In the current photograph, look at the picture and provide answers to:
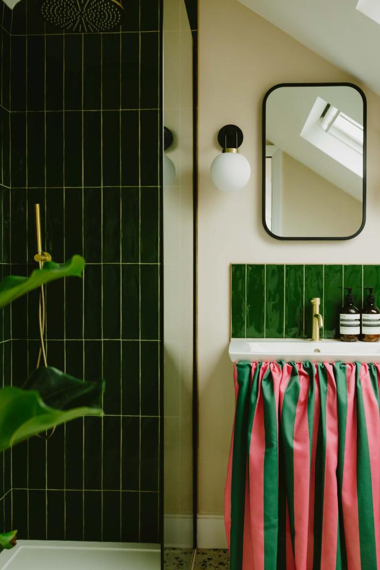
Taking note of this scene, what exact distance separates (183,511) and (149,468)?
0.42 meters

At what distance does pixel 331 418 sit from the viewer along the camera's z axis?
1892mm

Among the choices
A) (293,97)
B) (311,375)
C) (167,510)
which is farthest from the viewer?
(293,97)

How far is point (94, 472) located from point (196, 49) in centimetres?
195

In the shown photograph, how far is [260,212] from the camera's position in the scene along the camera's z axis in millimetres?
2383

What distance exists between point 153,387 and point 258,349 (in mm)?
567

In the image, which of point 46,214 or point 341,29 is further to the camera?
point 46,214

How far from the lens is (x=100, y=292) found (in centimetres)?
243

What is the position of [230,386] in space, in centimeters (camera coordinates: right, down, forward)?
(18, 46, 244)

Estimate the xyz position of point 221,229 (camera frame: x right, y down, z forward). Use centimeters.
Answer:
(14, -25, 241)

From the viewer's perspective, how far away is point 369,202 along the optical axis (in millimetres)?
2341

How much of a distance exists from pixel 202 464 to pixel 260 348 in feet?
2.21

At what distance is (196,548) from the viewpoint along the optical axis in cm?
244

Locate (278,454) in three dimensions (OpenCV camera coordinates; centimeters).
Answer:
(32, 60, 190)

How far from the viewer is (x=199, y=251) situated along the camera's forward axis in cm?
242

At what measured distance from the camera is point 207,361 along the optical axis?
2.44 meters

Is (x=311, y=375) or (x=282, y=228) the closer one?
(x=311, y=375)

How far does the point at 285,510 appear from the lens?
76.2 inches

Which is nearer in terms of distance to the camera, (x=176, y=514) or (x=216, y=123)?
(x=176, y=514)

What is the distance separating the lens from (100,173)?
2413 millimetres

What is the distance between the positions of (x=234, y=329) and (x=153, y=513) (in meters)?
0.91

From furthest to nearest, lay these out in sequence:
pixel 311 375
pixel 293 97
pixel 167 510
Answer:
pixel 293 97, pixel 311 375, pixel 167 510

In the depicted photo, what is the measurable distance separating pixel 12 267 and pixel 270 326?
1183mm
